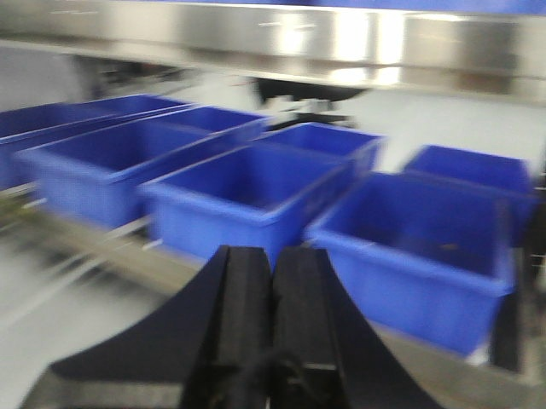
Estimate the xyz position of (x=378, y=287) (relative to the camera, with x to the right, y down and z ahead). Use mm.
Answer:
(220, 195, 812)

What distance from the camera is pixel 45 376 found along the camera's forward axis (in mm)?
61

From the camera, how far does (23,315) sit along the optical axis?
44.31 inches

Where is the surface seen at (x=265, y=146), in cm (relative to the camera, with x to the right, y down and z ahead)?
(0.7, -12.3, 132.7)

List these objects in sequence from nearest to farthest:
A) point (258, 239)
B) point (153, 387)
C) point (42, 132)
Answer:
point (153, 387)
point (258, 239)
point (42, 132)

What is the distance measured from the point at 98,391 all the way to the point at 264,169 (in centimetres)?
129.6

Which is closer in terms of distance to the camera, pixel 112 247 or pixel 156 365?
pixel 156 365

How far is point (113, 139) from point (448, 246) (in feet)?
3.698

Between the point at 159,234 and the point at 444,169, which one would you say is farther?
the point at 444,169

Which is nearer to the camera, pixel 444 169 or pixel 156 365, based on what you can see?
pixel 156 365

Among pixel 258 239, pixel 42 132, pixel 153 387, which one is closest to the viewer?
pixel 153 387

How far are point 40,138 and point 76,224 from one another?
0.341m

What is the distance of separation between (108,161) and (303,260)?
57.72 inches

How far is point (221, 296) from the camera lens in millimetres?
101

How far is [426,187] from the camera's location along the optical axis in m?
1.153

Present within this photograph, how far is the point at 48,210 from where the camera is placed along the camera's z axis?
4.211 feet

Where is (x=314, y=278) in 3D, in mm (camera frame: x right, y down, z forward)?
(13, 24, 110)

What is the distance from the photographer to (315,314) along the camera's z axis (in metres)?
0.094

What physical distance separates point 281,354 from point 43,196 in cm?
136.4

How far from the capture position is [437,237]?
3.879 feet

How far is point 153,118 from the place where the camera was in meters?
1.602

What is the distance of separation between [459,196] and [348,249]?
49.3 centimetres

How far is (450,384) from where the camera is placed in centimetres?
71.5
